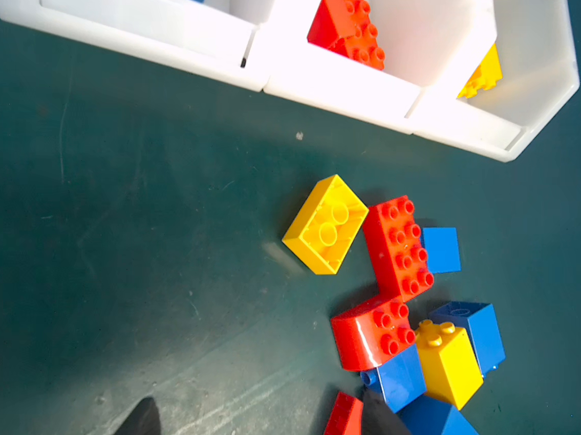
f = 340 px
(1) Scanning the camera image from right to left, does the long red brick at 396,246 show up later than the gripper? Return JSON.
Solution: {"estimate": "no"}
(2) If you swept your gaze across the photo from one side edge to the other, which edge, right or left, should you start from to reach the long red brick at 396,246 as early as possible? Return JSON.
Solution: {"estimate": "right"}
